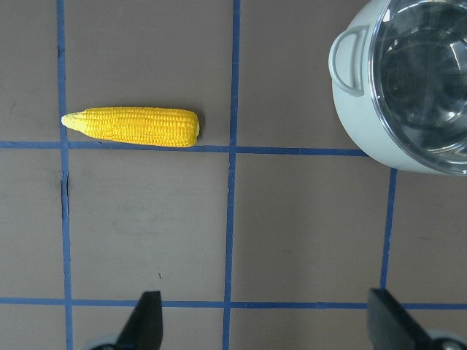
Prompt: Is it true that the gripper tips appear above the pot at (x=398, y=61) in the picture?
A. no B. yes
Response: A. no

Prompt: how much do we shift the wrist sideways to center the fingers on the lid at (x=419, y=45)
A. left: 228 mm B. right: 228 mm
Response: B. right: 228 mm

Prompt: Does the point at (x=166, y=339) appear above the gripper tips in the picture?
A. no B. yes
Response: A. no

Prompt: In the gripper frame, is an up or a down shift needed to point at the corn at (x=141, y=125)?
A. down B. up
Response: B. up

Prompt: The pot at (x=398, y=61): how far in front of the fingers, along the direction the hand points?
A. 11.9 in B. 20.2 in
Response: A. 11.9 in

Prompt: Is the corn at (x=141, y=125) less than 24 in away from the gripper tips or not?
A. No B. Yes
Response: B. Yes

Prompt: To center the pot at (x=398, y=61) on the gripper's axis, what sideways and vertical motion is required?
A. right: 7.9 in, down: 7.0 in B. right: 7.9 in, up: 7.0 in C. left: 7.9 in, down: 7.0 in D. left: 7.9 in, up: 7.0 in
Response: B. right: 7.9 in, up: 7.0 in

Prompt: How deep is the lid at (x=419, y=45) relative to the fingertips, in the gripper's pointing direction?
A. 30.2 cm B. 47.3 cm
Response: A. 30.2 cm

